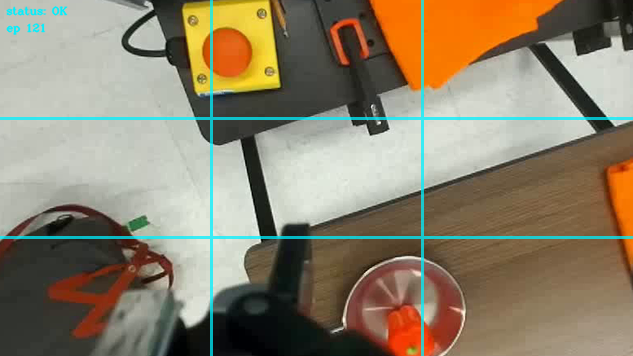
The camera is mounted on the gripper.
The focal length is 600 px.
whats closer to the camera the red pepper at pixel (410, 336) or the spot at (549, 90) the red pepper at pixel (410, 336)
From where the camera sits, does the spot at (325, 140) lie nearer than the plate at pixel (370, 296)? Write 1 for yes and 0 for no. 0
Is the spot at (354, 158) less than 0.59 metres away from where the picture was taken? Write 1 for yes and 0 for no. 0
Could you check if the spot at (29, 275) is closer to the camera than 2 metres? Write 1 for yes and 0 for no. 1
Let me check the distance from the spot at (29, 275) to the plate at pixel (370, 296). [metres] 0.83 metres
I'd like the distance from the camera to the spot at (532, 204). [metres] 0.68 metres
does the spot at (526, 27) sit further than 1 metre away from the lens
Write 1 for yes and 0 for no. 0
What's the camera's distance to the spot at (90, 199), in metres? 1.37 metres
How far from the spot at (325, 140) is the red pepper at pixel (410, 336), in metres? 0.77 metres
